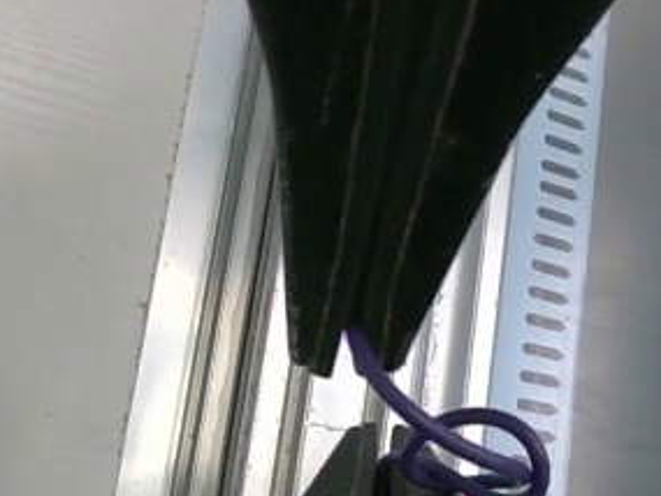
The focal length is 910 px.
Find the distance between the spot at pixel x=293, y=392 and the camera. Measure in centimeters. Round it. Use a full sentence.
The spot at pixel x=293, y=392 appears at a camera distance of 31 cm.
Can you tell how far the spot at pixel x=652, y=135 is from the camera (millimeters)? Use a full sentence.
The distance between the lens and the spot at pixel x=652, y=135 is 393 mm.
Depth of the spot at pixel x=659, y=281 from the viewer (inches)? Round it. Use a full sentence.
The spot at pixel x=659, y=281 has a depth from the camera of 15 in.
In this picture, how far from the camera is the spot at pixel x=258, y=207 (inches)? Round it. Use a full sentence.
The spot at pixel x=258, y=207 sits 13 in from the camera.
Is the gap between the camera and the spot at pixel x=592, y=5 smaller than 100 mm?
Yes.
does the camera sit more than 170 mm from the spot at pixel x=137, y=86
Yes.
